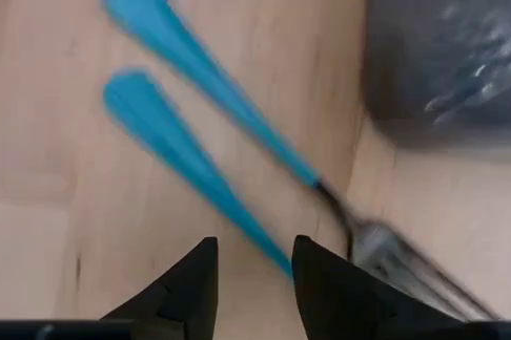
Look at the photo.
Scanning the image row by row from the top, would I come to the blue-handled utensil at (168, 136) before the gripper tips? Yes.
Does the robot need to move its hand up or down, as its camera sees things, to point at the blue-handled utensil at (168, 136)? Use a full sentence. From the wrist cam's viewpoint, getting the tool on the blue-handled utensil at (168, 136) means going up.
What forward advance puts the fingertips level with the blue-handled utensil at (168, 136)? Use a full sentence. The approach-axis offset between the TCP and the blue-handled utensil at (168, 136) is 1.8 cm.
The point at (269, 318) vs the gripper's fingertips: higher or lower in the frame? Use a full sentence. In the frame, the point at (269, 318) appears lower than the gripper's fingertips.
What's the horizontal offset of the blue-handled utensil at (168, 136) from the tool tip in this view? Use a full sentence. Measured sideways from the fingers, the position of the blue-handled utensil at (168, 136) is 3.0 cm to the left.
